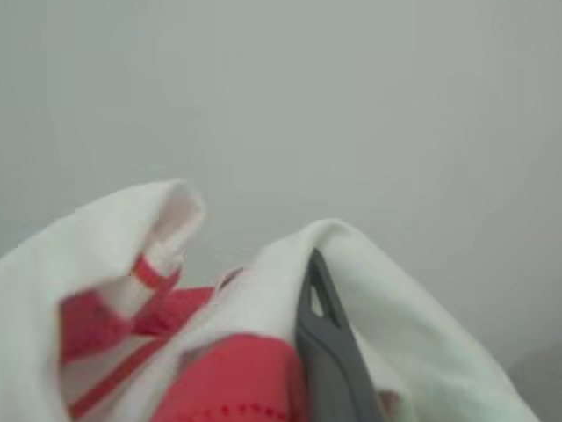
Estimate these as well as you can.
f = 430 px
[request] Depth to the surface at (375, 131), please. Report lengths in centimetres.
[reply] 61.7 centimetres
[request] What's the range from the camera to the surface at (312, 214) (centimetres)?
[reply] 67.2 centimetres
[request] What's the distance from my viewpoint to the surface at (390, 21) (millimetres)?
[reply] 570 millimetres
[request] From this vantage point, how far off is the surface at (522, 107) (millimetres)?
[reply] 561 millimetres
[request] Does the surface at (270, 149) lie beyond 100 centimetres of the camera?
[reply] nope
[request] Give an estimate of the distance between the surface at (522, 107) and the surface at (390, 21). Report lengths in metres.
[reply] 0.209 metres
